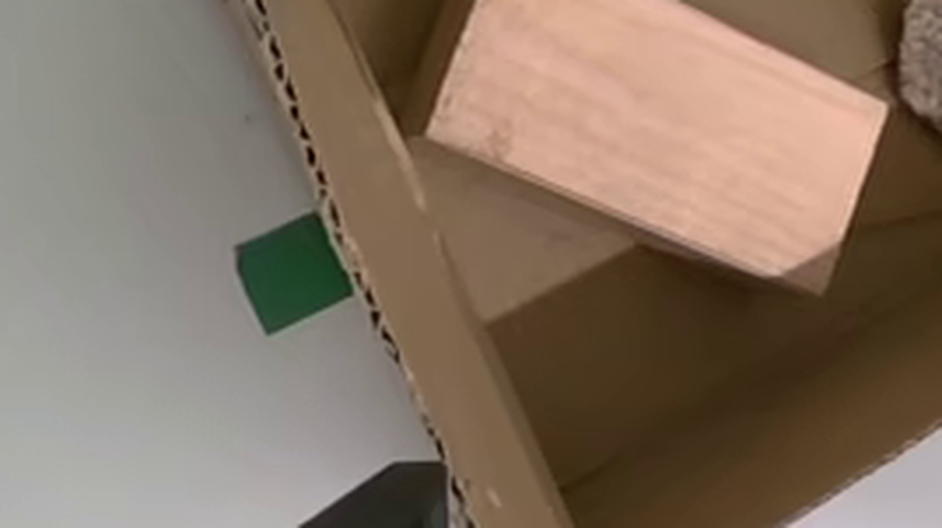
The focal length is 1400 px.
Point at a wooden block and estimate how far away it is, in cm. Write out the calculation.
Location: (583, 82)
Endpoints: (446, 18), (854, 202)
Size in pixels = √((854 - 446)² + (202 - 18)²) = 448 px
True size ≈ 13.2 cm
Depth = focal length · true size / size in pixels = 1400 · 13.2 / 448 = 41.2 cm
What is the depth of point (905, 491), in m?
0.479
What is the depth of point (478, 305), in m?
0.412
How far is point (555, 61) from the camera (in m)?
0.374
